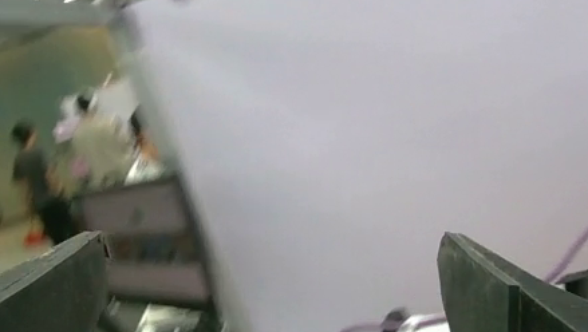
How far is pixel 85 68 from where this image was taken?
4.11 m

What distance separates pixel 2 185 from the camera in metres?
4.29

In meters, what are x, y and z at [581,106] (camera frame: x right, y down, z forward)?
(0.421, -0.087, 0.841)

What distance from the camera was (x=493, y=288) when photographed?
0.11 meters

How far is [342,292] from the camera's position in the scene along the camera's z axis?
93.4 centimetres

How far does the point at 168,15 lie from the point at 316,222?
1.241ft

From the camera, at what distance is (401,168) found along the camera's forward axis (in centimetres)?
87.4

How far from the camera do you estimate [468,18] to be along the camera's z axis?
0.80 metres

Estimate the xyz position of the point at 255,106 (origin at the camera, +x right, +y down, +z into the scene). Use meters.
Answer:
(-0.057, -0.087, 0.845)

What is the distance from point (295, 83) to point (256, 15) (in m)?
0.11

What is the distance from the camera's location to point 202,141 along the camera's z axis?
859 millimetres

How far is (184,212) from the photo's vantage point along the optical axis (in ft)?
2.37

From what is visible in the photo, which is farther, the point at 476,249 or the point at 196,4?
the point at 196,4

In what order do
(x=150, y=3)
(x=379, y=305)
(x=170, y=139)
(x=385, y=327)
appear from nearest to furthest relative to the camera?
(x=385, y=327) < (x=150, y=3) < (x=170, y=139) < (x=379, y=305)

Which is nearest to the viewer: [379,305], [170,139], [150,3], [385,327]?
[385,327]

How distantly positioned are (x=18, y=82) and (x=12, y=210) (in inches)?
38.09

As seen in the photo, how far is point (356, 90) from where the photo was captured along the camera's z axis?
33.03 inches

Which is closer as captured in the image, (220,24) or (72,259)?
(72,259)

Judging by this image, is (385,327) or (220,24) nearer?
(385,327)

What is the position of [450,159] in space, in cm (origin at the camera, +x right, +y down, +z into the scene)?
(23.6, -0.9, 87.0)

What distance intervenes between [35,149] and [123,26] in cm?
353.9

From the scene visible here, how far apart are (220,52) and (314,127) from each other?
0.17 meters

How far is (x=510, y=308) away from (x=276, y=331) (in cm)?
88.9
